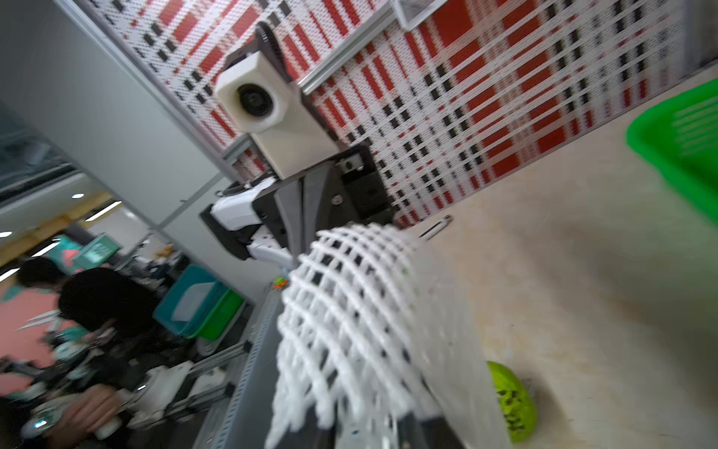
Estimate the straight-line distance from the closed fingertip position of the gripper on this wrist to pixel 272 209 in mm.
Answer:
134

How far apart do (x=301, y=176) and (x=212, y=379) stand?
2.767 feet

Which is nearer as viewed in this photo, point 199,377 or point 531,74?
point 531,74

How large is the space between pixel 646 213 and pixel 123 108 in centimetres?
111.2

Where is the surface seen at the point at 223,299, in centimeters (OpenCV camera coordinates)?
(-61.6, 32.7, 112.0)

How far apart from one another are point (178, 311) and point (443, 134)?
1.30 m

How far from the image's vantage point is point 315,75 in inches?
22.10

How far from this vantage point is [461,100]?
59.7cm

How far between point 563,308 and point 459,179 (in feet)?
1.35

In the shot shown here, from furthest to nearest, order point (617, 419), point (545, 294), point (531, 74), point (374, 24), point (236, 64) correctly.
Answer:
point (531, 74), point (374, 24), point (545, 294), point (617, 419), point (236, 64)

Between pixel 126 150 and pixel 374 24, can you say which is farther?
pixel 126 150

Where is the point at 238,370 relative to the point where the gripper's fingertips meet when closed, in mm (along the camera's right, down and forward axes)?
(-350, 346, 620)

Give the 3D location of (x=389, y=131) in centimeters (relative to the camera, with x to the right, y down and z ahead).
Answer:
(7.0, -21.2, 64.0)

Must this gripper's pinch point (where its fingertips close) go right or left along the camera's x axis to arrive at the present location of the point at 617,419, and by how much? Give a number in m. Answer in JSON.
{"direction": "right", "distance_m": 0.263}

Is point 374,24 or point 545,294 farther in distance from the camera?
point 374,24

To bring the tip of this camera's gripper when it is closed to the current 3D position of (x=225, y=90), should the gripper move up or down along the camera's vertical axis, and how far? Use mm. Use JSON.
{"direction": "up", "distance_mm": 117}

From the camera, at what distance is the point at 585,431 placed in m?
0.27

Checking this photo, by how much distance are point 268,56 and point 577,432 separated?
43.0 cm

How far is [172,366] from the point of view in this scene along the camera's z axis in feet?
2.91

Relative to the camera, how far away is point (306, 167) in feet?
0.67

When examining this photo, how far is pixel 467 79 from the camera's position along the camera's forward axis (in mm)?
575

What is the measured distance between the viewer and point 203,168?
0.74m

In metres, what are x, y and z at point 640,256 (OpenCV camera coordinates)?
(0.378, 0.046, 0.340)

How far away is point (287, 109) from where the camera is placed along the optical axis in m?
0.15

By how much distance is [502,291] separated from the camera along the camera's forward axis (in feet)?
1.38

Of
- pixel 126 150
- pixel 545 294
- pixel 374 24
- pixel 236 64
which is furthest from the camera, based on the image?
pixel 126 150

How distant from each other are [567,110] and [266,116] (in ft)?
2.41
